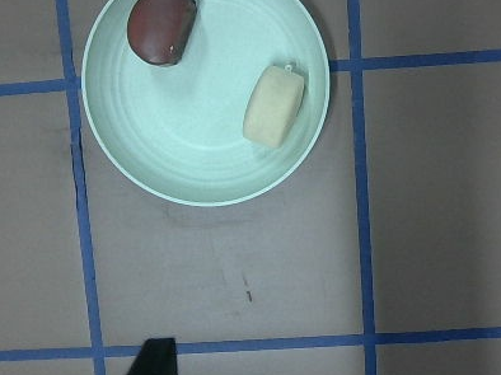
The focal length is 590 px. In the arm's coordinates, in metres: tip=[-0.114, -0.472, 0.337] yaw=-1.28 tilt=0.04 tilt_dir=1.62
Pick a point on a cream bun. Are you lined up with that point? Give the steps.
Cream bun: pixel (275, 104)
Spot straight below the gripper: (336, 167)
Offset right in the image ≈ -0.048 m
Offset up in the image ≈ 0.055 m
Image right, in the arm's axes = (cos(yaw), sin(yaw)) = (cos(-1.28), sin(-1.28)) = (0.287, -0.958)
Image up, in the arm's axes = (-sin(yaw), cos(yaw)) = (0.958, 0.287)
Move = offset right * image right + offset up * image up = -0.048 * (0.287, -0.958) + 0.055 * (0.958, 0.287) = (0.039, 0.062) m
Target = tip + move = (-0.114, -0.472) + (0.039, 0.062) = (-0.075, -0.410) m
Length of the move = sqrt(0.039^2 + 0.062^2) = 0.073 m
Lined up (within 0.02 m)? 0.073 >= 0.02, so no
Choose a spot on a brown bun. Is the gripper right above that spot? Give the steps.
Brown bun: pixel (162, 26)
Spot straight below the gripper: (336, 167)
Offset right in the image ≈ -0.134 m
Offset up in the image ≈ 0.116 m
Image right, in the arm's axes = (cos(yaw), sin(yaw)) = (cos(-1.28), sin(-1.28)) = (0.287, -0.958)
Image up, in the arm's axes = (-sin(yaw), cos(yaw)) = (0.958, 0.287)
Move = offset right * image right + offset up * image up = -0.134 * (0.287, -0.958) + 0.116 * (0.958, 0.287) = (0.073, 0.162) m
Target = tip + move = (-0.114, -0.472) + (0.073, 0.162) = (-0.041, -0.310) m
Length of the move = sqrt(0.073^2 + 0.162^2) = 0.178 m
Lined up (within 0.02 m)? 0.178 >= 0.02, so no
